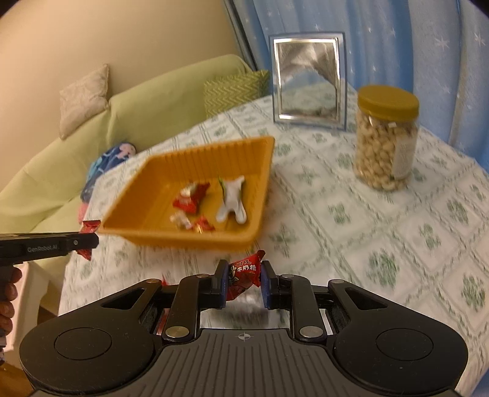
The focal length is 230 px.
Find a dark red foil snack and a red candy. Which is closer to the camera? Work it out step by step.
Dark red foil snack: pixel (243, 272), depth ≈ 13.2 cm
Red candy: pixel (187, 202), depth ≈ 37.0 cm
Compare the depths: 13.2 < 37.0
Closer to the camera: dark red foil snack
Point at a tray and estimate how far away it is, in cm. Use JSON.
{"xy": [140, 214], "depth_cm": 39.8}
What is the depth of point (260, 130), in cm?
52.1
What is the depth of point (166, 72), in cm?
136.4
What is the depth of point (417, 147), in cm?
35.3
